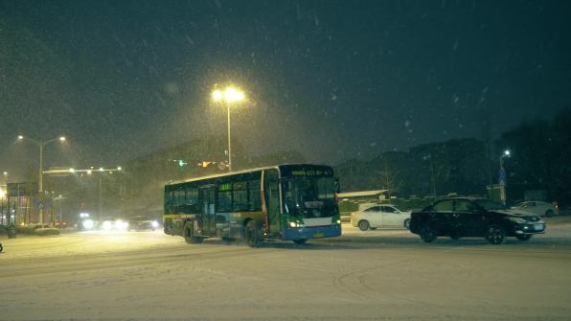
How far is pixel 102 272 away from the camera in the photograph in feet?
47.0

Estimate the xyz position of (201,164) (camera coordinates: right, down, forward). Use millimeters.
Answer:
(-5697, 261, 36686)

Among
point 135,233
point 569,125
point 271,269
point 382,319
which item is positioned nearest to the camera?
point 382,319

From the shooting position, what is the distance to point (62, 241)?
113 feet

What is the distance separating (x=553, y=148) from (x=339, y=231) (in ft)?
159

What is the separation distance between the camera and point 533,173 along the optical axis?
61826 millimetres

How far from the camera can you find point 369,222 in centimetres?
3219

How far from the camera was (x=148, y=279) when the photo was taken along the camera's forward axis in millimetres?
12432

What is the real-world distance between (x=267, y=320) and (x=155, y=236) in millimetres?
31617

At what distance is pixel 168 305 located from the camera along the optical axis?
8982 mm

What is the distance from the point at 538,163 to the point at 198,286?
58820 millimetres

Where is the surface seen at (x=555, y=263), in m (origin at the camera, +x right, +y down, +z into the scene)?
(6.36, 2.42, 12.82)

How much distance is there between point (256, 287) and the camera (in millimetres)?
10673

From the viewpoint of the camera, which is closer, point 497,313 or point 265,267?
point 497,313

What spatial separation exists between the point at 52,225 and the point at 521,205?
45.5m

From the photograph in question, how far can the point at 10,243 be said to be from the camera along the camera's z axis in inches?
1337

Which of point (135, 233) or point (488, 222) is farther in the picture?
point (135, 233)

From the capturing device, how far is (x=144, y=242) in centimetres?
2879

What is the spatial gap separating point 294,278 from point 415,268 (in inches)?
116

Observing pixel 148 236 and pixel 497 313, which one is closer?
pixel 497 313

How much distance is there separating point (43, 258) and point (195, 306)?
14.1 metres

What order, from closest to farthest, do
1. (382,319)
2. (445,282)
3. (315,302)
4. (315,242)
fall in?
(382,319) → (315,302) → (445,282) → (315,242)

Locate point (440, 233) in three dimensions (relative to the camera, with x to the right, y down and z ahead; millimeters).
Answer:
(5771, 2716, 20254)
